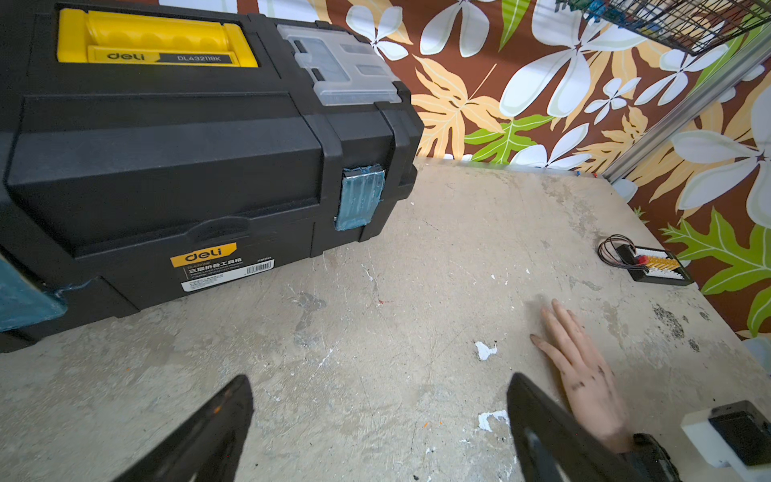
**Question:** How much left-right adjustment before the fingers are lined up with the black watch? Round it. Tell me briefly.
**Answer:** About 10 in to the right, I think.

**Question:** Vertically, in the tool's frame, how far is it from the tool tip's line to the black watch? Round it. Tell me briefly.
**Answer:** Estimate: 8 in down.

